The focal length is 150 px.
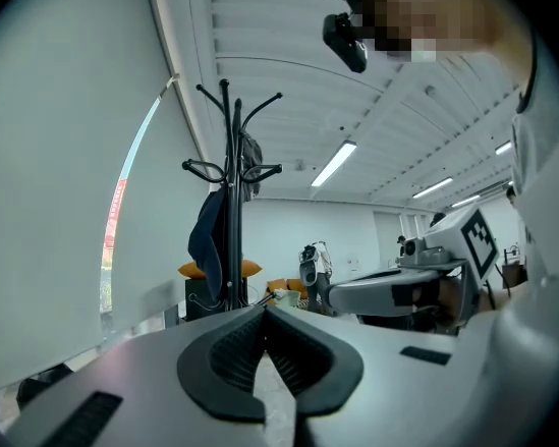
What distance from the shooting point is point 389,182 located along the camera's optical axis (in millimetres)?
3284

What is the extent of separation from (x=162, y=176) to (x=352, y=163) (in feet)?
9.430

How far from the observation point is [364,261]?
137.65 inches

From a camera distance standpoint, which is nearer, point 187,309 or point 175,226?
point 187,309

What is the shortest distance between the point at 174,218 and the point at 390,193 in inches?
189.04

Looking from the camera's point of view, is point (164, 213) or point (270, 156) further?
point (270, 156)

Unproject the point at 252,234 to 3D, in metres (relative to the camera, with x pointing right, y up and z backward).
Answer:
(-0.590, -0.239, -3.242)

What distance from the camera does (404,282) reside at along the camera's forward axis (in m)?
0.095

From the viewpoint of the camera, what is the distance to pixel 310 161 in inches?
101.24

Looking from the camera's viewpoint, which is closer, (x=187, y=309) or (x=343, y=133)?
(x=187, y=309)

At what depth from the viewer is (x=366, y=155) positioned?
7.855 ft

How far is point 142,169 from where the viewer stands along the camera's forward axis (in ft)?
2.183

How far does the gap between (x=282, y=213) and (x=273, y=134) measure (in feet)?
6.110

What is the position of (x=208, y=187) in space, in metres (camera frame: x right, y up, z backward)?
(-1.111, 0.577, -2.240)

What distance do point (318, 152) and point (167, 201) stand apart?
2.216 m

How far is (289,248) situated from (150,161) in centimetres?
291.7

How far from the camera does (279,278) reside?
306.1cm

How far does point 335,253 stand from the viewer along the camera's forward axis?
3.436 metres

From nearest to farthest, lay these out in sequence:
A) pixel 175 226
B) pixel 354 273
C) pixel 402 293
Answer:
pixel 402 293
pixel 175 226
pixel 354 273

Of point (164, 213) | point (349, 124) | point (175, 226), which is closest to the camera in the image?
point (164, 213)

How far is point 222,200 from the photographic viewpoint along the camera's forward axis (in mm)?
358

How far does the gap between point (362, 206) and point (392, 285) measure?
4.521m

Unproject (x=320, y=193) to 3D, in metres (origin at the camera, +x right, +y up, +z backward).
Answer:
(1.010, 0.735, -3.756)
